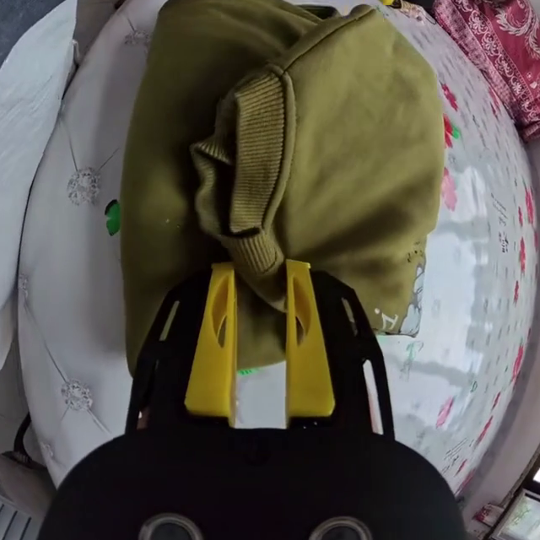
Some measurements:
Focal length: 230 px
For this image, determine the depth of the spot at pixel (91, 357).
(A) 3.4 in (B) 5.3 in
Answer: B
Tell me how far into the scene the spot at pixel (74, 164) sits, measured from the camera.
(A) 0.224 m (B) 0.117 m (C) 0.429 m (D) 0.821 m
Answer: B
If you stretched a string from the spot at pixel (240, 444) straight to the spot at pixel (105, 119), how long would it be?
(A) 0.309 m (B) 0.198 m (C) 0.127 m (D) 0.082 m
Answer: B
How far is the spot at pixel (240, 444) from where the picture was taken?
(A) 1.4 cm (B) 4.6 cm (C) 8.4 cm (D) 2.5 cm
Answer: B
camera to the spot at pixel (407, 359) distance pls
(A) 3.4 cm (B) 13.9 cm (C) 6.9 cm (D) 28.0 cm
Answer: D
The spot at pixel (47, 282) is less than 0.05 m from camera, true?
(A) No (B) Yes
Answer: A
